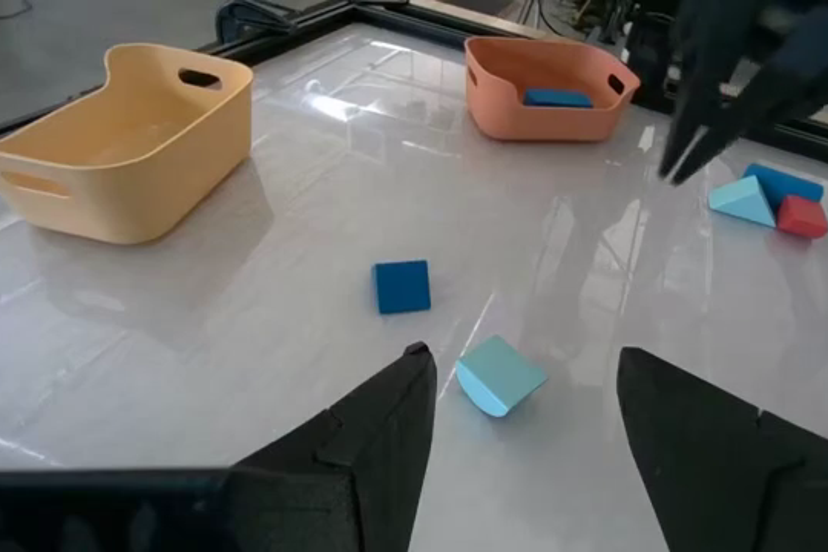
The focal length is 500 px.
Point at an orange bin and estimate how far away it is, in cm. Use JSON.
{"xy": [106, 169], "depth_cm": 24.9}
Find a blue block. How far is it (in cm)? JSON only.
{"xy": [499, 376], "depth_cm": 24.1}
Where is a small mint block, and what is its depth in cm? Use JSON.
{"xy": [736, 198], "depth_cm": 42.5}
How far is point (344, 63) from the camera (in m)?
0.541
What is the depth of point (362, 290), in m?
0.294
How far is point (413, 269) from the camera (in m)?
0.299
